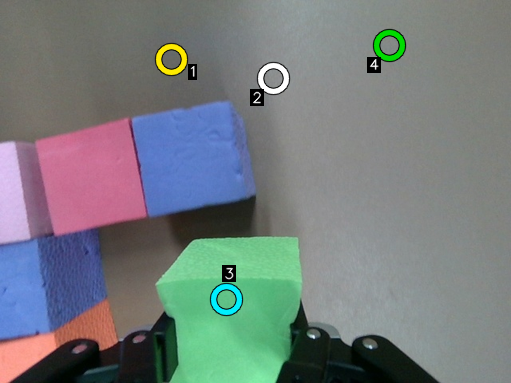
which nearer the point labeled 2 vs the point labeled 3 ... The point labeled 3
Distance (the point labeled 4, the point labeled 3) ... 214 mm
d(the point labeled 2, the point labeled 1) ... 80 mm
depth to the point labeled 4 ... 225 mm
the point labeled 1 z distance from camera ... 237 mm
